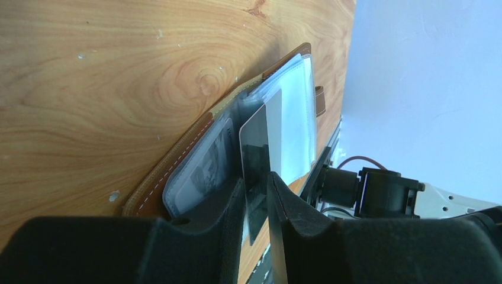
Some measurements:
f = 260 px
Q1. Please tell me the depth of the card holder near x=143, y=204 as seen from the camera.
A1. 8.7 cm

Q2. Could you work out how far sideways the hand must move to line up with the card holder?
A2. left by 3.7 cm

